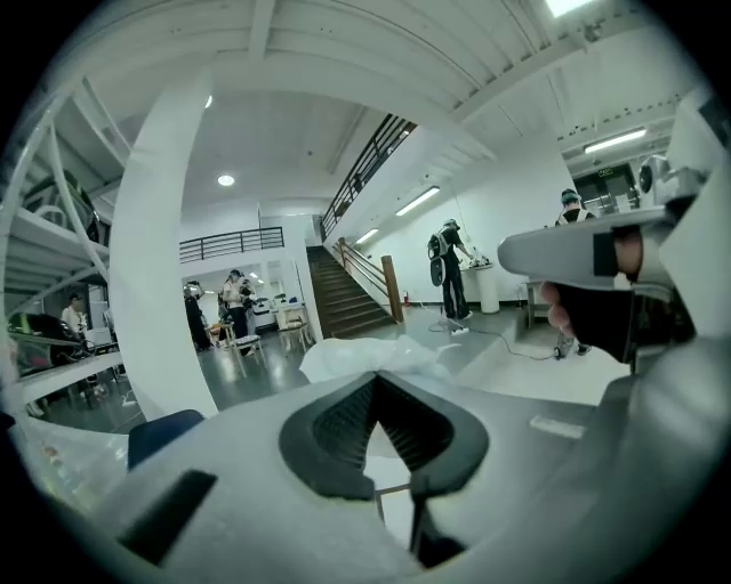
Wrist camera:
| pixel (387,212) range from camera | 158.4 inches |
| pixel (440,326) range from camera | 94.5 inches |
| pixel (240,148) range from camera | 134.8 inches |
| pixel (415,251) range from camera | 163.4 inches |
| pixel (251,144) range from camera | 136.4 inches |
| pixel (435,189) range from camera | 104.5 inches |
